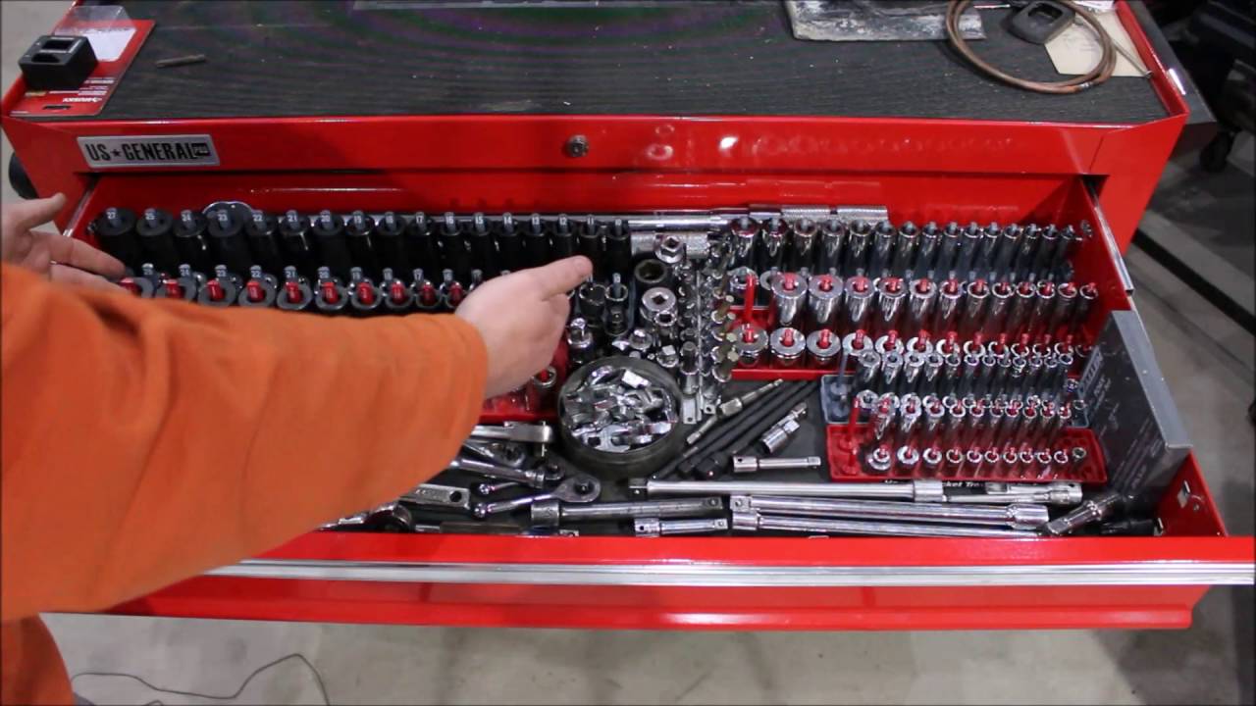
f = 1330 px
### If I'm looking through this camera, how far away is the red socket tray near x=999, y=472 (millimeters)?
Somewhere near 1150 millimeters.

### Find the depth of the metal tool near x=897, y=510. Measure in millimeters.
Maybe 1119 millimeters.

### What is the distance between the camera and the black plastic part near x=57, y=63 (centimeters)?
Somewhere near 121.9 centimeters.

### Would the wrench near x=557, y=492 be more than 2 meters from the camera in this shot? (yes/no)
No.

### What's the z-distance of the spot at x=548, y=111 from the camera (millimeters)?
Estimated at 1203 millimeters.

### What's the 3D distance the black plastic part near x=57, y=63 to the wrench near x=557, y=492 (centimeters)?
Somewhere around 60.9 centimeters.

